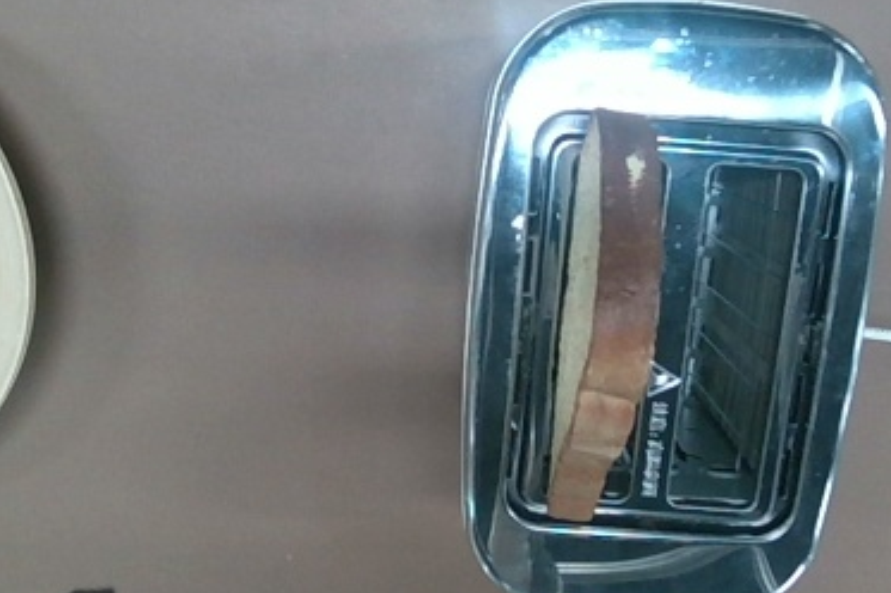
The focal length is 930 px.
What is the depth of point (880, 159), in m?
0.347
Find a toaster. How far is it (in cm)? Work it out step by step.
Pixel: (670, 89)
Endpoints: (469, 289), (861, 332)
Apparent size = sqrt((861 - 469)^2 + (332 - 289)^2) = 394 px
Real size: about 15.6 cm
Depth = focal length * real size / apparent size = 930 * 15.6 / 394 = 36.8 cm
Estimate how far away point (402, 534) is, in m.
0.577
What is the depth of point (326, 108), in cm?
52.6
